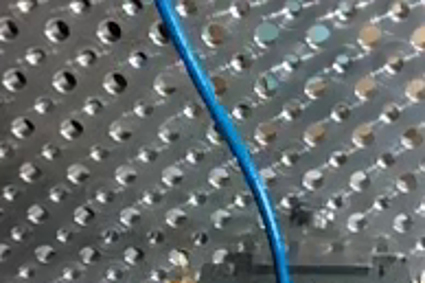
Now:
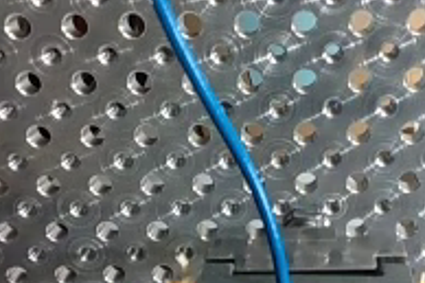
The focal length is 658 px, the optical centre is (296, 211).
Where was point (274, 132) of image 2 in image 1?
[286, 133]
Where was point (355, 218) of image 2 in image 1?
[357, 212]
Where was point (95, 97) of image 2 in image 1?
[123, 95]
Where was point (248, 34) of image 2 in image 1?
[266, 43]
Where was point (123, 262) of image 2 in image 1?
[143, 245]
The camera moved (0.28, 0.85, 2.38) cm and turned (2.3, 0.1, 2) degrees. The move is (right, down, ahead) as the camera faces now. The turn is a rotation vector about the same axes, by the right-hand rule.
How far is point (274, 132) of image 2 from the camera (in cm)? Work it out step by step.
Match in image 1: (286, 133)
Lens distortion: small
With the camera's turn undone = (286, 133) rotated by (-2.3, -0.1, -2) degrees = (283, 160)
Disparity in y = 160 - 132 = 28 px
Pixels from centre = 160 - 211 = -51 px
Depth = (focal length * move down - pixels from centre * move ahead) / disparity = (658 * 0.85 - (-51) * 2.38) / 28 = (559.3 - (-121.38)) / 28 = 680.68 / 28 = 24.3 cm
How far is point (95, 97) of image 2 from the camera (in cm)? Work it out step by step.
Match in image 1: (123, 95)
Lens distortion: small
With the camera's turn undone = (123, 95) rotated by (-2.3, -0.1, -2) degrees = (119, 128)
Disparity in y = 128 - 97 = 31 px
Pixels from centre = 128 - 211 = -83 px
Depth = (focal length * move down - pixels from centre * move ahead) / disparity = (658 * 0.85 - (-83) * 2.38) / 31 = (559.3 - (-197.54)) / 31 = 756.84 / 31 = 24.4 cm
